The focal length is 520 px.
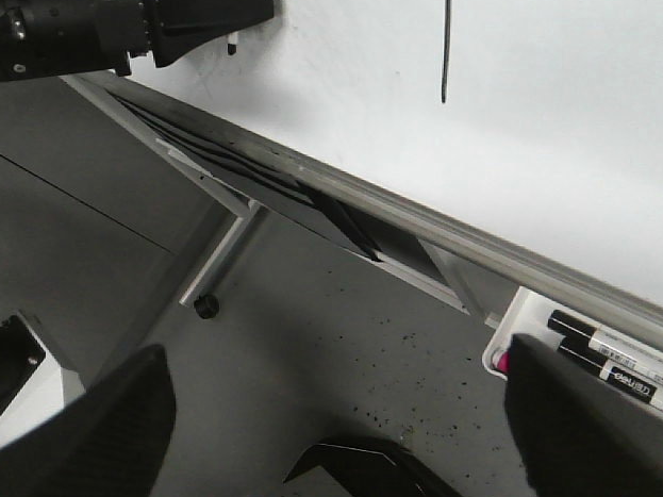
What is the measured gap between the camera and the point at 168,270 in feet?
4.642

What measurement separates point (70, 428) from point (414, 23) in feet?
0.760

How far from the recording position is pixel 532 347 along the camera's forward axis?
10.3 cm

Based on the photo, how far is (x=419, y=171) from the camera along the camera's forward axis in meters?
0.286

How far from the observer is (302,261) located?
1390mm

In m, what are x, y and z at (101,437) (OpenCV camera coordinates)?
(-0.037, 0.031, 0.086)

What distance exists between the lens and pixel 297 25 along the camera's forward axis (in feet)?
0.997

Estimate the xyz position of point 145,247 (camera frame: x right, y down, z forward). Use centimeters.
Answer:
(-46.8, -0.3, 132.1)

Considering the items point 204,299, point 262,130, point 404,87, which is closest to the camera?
point 404,87

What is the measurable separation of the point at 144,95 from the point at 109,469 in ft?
1.404

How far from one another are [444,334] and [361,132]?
91.1 cm

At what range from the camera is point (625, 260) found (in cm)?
22.8

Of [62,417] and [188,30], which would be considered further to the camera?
[188,30]

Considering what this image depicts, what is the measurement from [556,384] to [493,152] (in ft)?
0.578

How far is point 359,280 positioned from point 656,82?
1114mm

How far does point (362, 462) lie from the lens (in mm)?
1009

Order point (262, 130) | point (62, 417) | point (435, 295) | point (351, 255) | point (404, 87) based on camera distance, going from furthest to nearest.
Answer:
point (351, 255) → point (435, 295) → point (262, 130) → point (404, 87) → point (62, 417)

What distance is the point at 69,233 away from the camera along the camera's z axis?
45.68 inches

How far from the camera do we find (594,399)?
0.276ft

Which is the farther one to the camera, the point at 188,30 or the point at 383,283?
the point at 383,283

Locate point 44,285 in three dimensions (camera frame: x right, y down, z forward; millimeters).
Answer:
(-643, 83, 1184)

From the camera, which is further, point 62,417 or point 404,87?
point 404,87

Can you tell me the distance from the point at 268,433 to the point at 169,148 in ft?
2.265
